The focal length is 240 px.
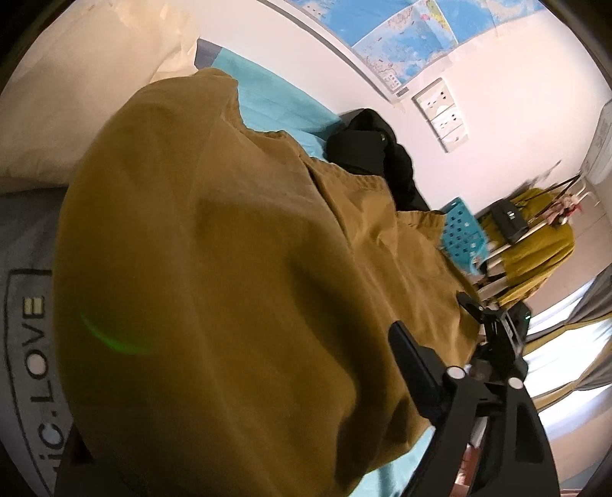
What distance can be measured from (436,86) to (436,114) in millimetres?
82

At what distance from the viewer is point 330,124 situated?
0.375 metres

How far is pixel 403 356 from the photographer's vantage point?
3.34 inches

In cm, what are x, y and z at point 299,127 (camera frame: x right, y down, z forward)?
(-1.1, -22.4, 35.0)

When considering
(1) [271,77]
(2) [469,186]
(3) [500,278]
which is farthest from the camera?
(3) [500,278]

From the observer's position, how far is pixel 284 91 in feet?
0.952

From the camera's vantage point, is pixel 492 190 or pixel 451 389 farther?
pixel 492 190

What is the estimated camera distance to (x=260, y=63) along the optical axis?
9.87 inches

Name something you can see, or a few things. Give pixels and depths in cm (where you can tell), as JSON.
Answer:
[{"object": "black garment", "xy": [375, 153], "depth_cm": 33.2}, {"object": "cream pillow", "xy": [77, 88]}, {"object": "grey printed cover", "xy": [27, 337]}, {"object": "teal bed sheet", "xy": [275, 103], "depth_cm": 29.9}, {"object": "clothes rack", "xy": [518, 241]}, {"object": "large mustard-brown garment", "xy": [237, 275]}]

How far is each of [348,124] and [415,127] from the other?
181 mm

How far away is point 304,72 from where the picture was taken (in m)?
0.282

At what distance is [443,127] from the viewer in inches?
17.25

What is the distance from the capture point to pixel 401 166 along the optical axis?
0.356 m

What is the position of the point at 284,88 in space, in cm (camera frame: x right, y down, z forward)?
(-3.3, -26.2, 28.7)

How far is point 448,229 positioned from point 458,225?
0.052 m

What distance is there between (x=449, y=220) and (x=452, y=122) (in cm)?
50.4

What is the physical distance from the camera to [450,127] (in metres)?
0.442

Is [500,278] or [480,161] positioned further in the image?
[500,278]
